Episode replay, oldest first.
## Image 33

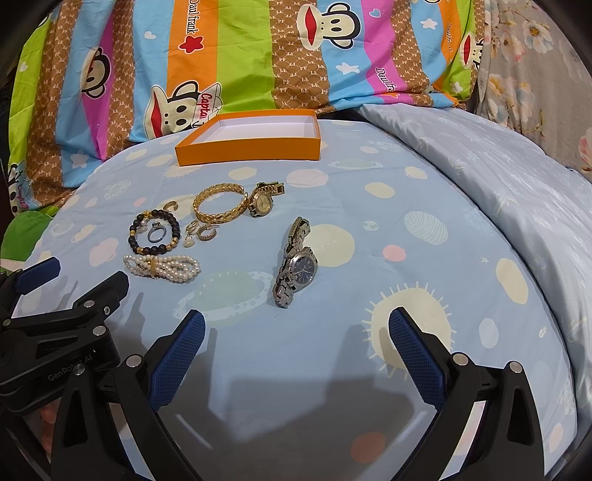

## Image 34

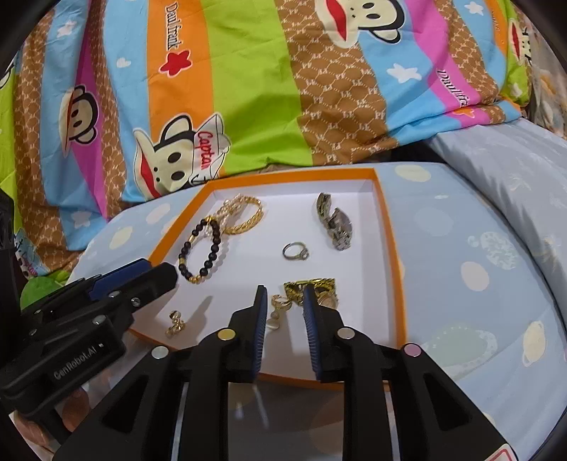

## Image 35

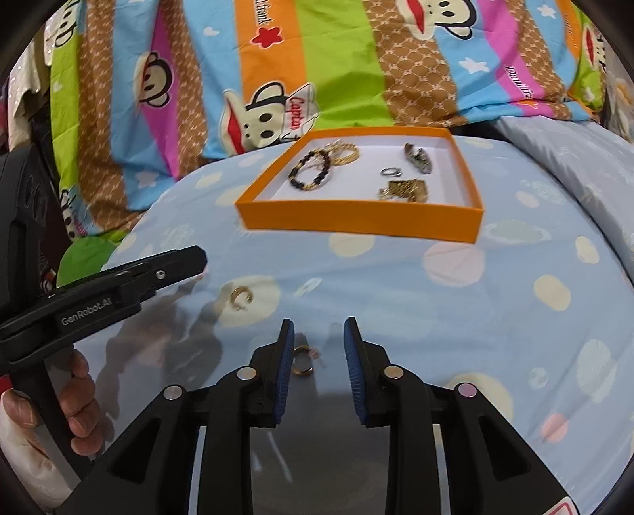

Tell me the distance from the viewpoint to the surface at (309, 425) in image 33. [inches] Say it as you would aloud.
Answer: Four inches.
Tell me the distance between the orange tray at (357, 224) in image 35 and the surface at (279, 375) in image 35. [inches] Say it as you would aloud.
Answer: Five inches.
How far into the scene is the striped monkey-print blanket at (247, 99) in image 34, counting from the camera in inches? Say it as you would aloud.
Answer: Twelve inches.
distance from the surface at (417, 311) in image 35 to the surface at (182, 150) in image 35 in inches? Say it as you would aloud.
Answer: Twenty-four inches.
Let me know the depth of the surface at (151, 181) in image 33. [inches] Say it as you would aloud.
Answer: Eleven inches.
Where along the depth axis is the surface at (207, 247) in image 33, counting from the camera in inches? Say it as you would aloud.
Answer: Seven inches.
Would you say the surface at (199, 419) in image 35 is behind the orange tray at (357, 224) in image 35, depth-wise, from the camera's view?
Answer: No.
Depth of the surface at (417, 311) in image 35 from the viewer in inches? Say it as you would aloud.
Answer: Five inches.
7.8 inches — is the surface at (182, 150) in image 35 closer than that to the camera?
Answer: No.
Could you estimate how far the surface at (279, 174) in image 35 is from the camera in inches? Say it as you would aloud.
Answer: Eleven inches.
